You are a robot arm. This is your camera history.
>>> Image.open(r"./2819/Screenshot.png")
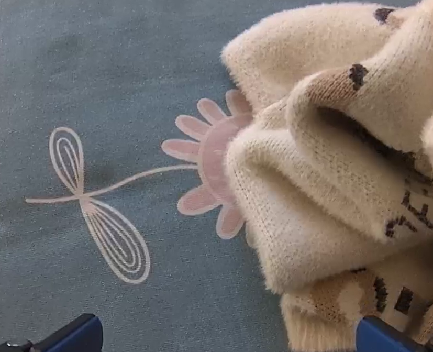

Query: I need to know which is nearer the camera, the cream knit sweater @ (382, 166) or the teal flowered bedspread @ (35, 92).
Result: cream knit sweater
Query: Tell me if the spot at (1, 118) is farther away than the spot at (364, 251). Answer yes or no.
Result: yes
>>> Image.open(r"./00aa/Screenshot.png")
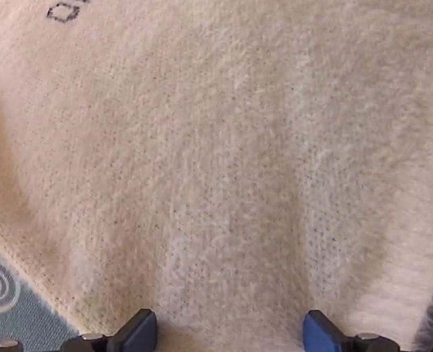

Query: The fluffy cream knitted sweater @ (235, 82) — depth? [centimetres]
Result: 20
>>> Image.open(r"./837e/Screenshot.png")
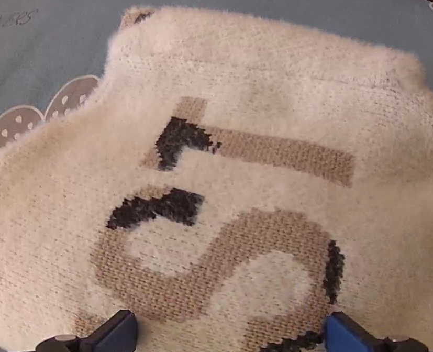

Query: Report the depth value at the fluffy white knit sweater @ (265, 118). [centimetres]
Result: 20
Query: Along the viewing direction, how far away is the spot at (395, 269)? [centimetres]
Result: 15
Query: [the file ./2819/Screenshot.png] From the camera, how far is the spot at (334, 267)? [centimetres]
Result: 24
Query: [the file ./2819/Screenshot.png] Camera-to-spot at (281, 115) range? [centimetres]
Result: 28
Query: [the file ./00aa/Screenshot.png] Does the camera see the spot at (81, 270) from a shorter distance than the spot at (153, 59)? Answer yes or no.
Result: yes
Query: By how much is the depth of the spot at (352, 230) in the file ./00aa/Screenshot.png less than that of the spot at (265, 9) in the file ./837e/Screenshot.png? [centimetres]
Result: 20
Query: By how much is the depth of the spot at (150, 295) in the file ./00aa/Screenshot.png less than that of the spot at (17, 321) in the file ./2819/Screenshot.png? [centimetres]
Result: 10
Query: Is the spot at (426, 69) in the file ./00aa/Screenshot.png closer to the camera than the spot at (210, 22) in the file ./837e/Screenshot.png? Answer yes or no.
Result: yes
